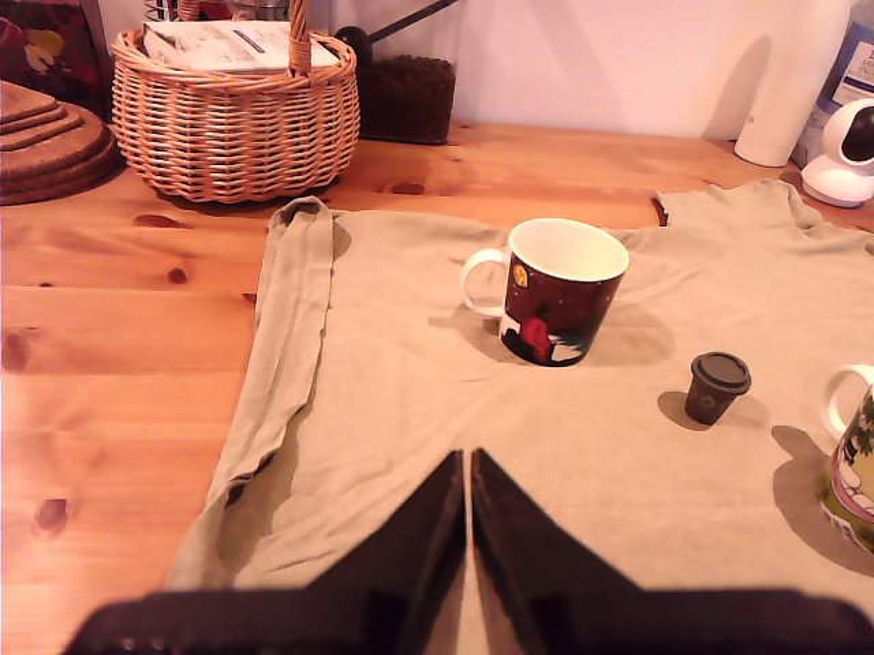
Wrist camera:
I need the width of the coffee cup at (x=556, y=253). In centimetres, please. Approx. 9.8 cm.
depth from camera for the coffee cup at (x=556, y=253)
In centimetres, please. Approx. 44.1 cm.
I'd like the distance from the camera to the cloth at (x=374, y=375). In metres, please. Approx. 0.405 m.
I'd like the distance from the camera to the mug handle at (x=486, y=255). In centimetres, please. Approx. 43.0 cm.
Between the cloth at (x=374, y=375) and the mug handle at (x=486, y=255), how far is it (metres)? Approx. 0.115 m.
